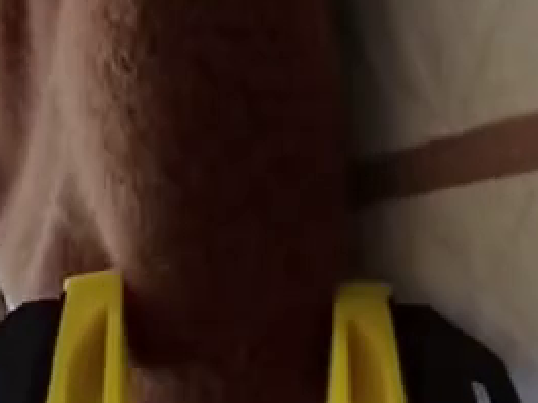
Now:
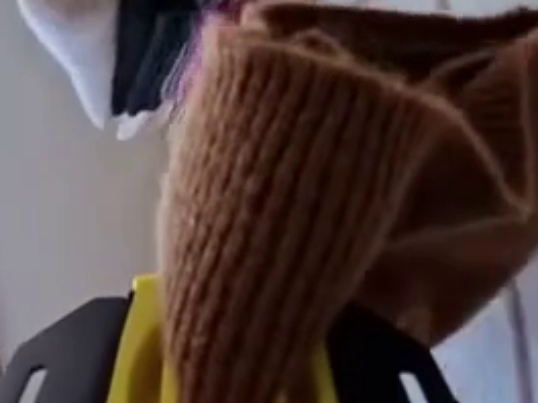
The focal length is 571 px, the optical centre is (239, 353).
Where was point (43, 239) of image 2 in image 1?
out of view
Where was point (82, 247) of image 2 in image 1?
out of view
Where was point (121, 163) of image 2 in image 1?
out of view
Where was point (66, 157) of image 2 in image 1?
out of view
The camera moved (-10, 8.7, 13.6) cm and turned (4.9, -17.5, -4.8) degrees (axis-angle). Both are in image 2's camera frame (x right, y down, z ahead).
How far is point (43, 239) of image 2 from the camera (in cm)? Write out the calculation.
Same point in image 1: out of view, so can't triangulate
Depth by eye ≈ 110.6 cm
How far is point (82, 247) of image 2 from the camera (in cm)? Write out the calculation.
Same point in image 1: out of view, so can't triangulate
Depth by eye ≈ 110.9 cm
